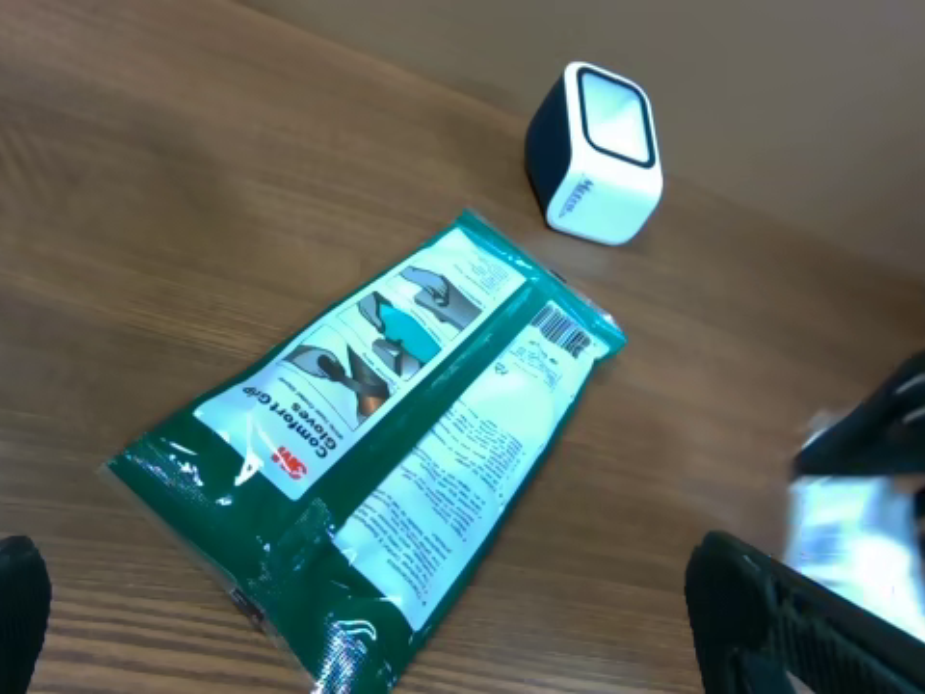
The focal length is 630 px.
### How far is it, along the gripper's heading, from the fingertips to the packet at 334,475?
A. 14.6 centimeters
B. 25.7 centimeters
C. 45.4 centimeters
A. 14.6 centimeters

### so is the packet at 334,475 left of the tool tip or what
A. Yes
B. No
A. Yes

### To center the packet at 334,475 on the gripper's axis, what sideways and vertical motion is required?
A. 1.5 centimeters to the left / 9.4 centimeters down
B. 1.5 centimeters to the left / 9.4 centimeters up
A. 1.5 centimeters to the left / 9.4 centimeters down

